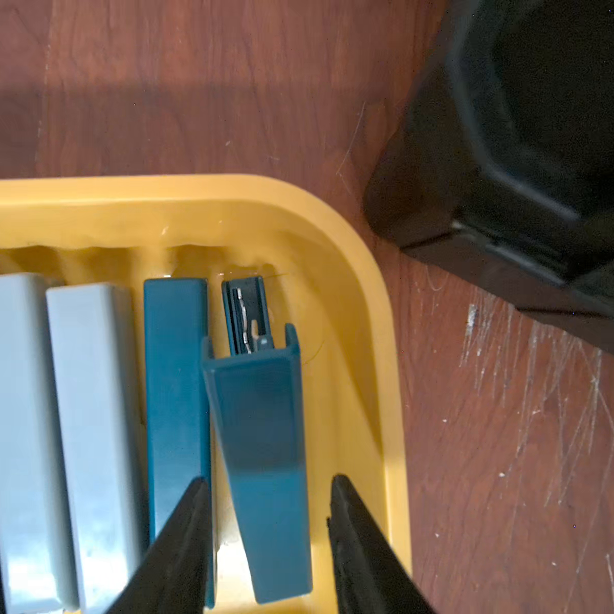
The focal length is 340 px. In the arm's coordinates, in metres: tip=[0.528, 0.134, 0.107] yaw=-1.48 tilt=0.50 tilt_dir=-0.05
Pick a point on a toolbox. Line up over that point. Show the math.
Toolbox: at (260, 452)
Spot straight below the gripper: (272, 460)
Offset right in the picture ≈ -0.005 m
Offset up in the picture ≈ 0.003 m
Picture right, in the arm's axes = (cos(yaw), sin(yaw)) = (cos(-1.48), sin(-1.48)) = (0.091, -0.996)
Picture up, in the arm's axes = (-sin(yaw), cos(yaw)) = (0.996, 0.091)
Move = offset right · picture right + offset up · picture up = -0.005 · (0.091, -0.996) + 0.003 · (0.996, 0.091) = (0.003, 0.005) m
New position = tip + move = (0.528, 0.134) + (0.003, 0.005) = (0.531, 0.139) m
Distance to move = √(0.003² + 0.005²) = 0.006 m
Lined up before the move (within 0.02 m)? 0.006 < 0.02, so yes
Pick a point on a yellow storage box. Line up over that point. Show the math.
Yellow storage box: at (117, 202)
Spot straight below the gripper: (272, 460)
Offset right in the picture ≈ -0.052 m
Offset up in the picture ≈ 0.081 m
Picture right, in the arm's axes = (cos(yaw), sin(yaw)) = (cos(-1.48), sin(-1.48)) = (0.091, -0.996)
Picture up, in the arm's axes = (-sin(yaw), cos(yaw)) = (0.996, 0.091)
Move = offset right · picture right + offset up · picture up = -0.052 · (0.091, -0.996) + 0.081 · (0.996, 0.091) = (0.076, 0.059) m
New position = tip + move = (0.528, 0.134) + (0.076, 0.059) = (0.604, 0.193) m
Distance to move = √(0.076² + 0.059²) = 0.096 m
Lined up before the move (within 0.02 m)? 0.096 ≥ 0.02, so no
